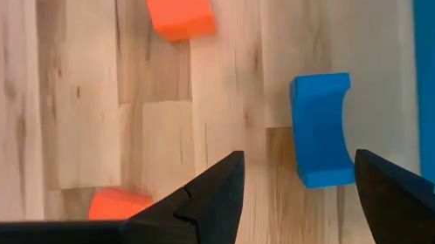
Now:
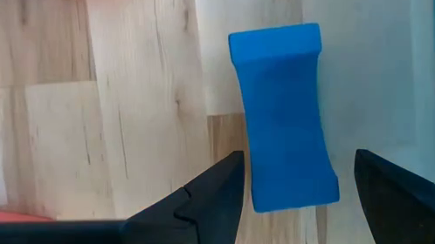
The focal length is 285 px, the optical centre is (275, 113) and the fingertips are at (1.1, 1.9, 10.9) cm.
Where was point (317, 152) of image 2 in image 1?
[342, 150]
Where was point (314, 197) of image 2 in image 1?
[337, 179]
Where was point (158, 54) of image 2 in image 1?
[235, 85]
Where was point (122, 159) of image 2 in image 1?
[205, 156]
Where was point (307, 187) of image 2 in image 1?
[333, 173]
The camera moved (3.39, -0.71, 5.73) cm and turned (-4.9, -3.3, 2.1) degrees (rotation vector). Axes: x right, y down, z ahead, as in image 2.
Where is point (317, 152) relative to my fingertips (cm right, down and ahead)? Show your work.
Same point in image 1: (342, 150)
Lens distortion: small
With the camera's turn undone = (342, 150) rotated by (4.9, 3.3, -2.1) degrees = (360, 123)
Disparity in x = 360 - 317 = 43 px
Pixels from centre = 360 - 275 = 85 px
Depth = (focal length × move right - pixels from centre × move ahead) / disparity = (285 × 3.39 - 85 × 5.73) / 43 = (966.15 - 487.05) / 43 = 479.1 / 43 = 11.1 cm
Right of the camera = (x - centre x) × depth / focal length = (317 - 275) × 11.1 / 285 = 1.6 cm
Down from the camera = (y - centre y) × depth / focal length = (152 - 113) × 11.1 / 285 = 1.5 cm
Offset = (right, down, depth) - fingertips = (1.6, 1.5, 11.1) - (1.1, 1.9, 10.9) = (0.5, -0.4, 0.2) cm
Is that point where the fingertips would close? yes
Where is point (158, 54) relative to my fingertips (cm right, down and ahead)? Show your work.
Same point in image 1: (235, 85)
Lens distortion: small
With the camera's turn undone = (235, 85) rotated by (4.9, 3.3, -2.1) degrees = (250, 62)
Disparity in x = 250 - 158 = 92 px
Pixels from centre = 250 - 275 = -25 px
Depth = (focal length × move right - pixels from centre × move ahead) / disparity = (285 × 3.39 - (-25) × 5.73) / 92 = (966.15 - (-143.25)) / 92 = 1109.4 / 92 = 12.1 cm
Right of the camera = (x - centre x) × depth / focal length = (158 - 275) × 12.1 / 285 = -5.0 cm
Down from the camera = (y - centre y) × depth / focal length = (54 - 113) × 12.1 / 285 = -2.5 cm
Offset = (right, down, depth) - fingertips = (-5.0, -2.5, 12.1) - (1.1, 1.9, 10.9) = (-6.1, -4.4, 1.2) cm
Is that point where the fingertips would close? no
